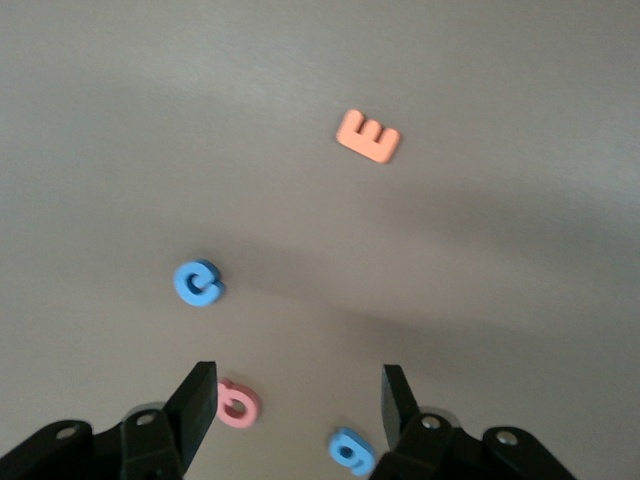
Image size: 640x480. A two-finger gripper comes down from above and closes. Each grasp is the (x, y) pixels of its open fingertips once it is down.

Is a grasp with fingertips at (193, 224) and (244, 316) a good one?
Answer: No

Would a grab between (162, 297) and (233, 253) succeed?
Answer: Yes

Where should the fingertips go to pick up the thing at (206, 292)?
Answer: [[177, 250], [222, 313]]

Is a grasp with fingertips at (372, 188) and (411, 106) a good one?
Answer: Yes

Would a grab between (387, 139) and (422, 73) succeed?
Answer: No

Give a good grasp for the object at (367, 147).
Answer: [[351, 169], [387, 103]]

